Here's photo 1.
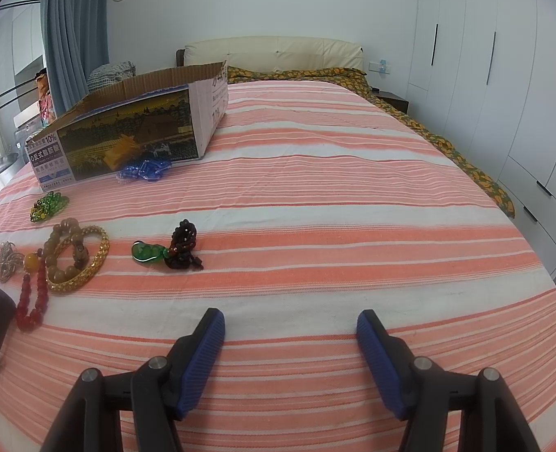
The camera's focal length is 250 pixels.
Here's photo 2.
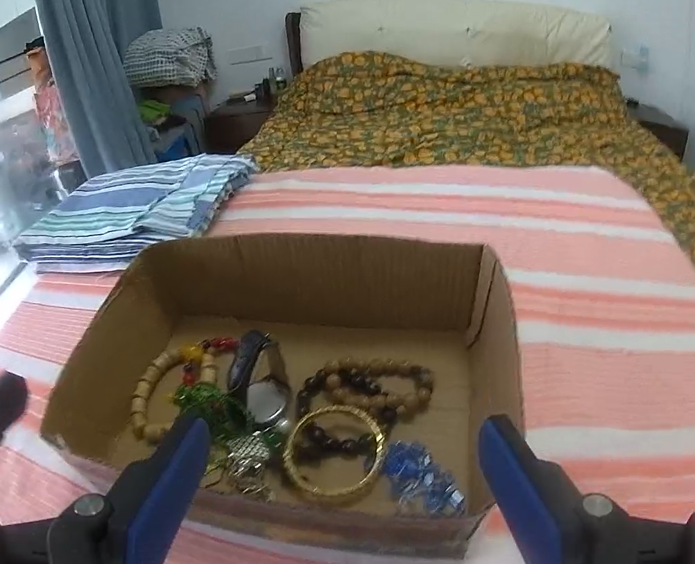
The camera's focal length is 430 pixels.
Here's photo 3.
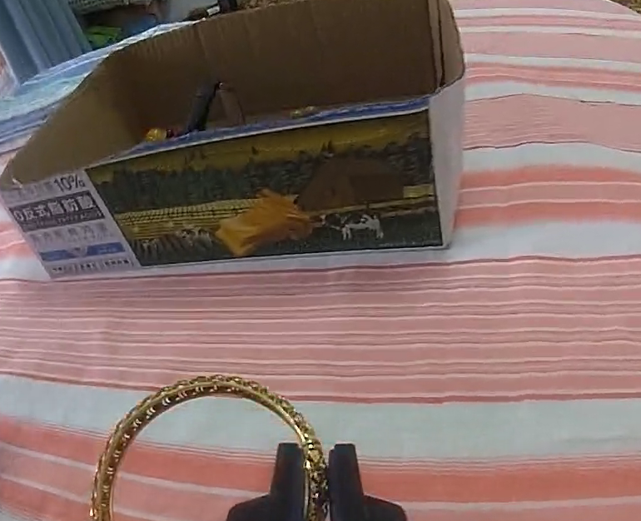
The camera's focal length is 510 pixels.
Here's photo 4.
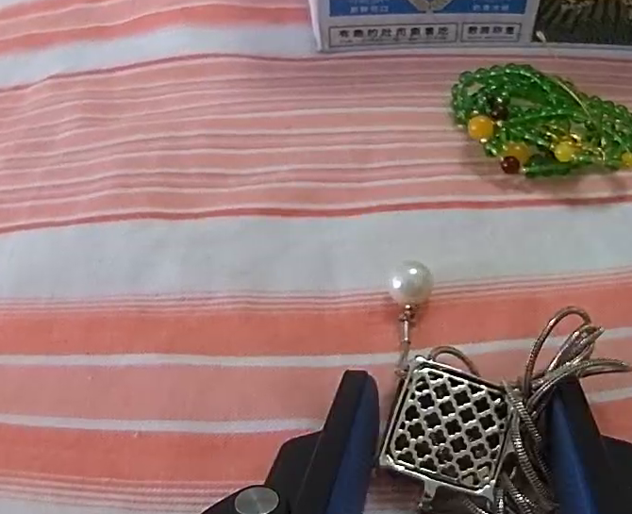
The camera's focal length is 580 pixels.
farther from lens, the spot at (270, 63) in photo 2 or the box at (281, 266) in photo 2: The spot at (270, 63) in photo 2.
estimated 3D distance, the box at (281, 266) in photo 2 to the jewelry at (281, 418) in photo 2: 121 mm.
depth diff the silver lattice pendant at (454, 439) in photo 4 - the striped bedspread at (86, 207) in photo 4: -68 mm.
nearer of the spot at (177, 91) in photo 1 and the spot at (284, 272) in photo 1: The spot at (284, 272) in photo 1.
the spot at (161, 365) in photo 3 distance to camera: 249 mm.
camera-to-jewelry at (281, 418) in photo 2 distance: 302 mm.
